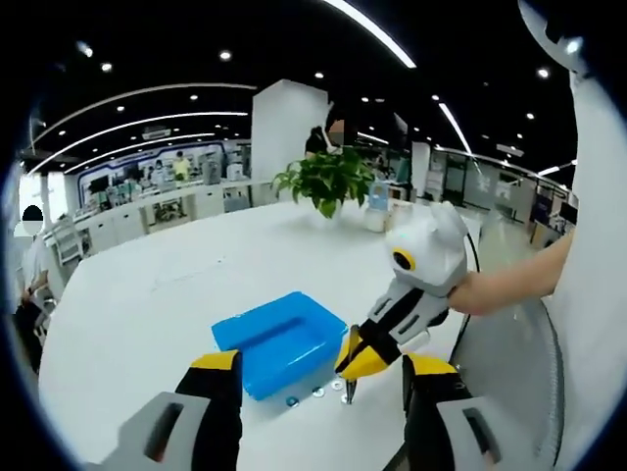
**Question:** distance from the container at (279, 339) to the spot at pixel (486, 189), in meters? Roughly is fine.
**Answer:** About 5.4 m.

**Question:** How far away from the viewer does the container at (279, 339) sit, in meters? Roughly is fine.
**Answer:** About 0.3 m.

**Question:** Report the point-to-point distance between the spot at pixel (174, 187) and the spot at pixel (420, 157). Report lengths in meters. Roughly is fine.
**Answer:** About 5.8 m.

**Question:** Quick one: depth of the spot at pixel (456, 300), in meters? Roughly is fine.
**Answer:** About 0.2 m.

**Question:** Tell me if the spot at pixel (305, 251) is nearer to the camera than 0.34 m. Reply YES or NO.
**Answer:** NO.

